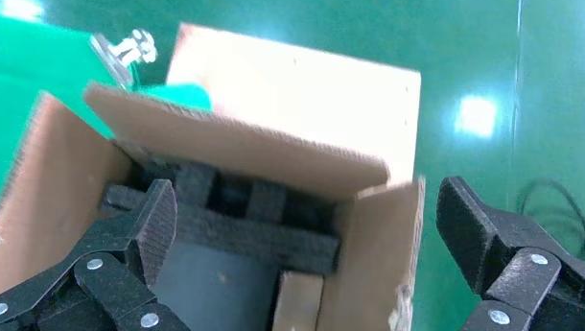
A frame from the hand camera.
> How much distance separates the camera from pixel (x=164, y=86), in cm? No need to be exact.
44 cm
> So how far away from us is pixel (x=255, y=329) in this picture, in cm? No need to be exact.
46 cm
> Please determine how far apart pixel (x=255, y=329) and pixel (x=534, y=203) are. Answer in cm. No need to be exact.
38 cm
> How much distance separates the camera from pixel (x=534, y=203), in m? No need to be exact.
0.53 m
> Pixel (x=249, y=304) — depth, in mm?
459 mm
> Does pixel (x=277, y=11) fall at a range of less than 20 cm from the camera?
no
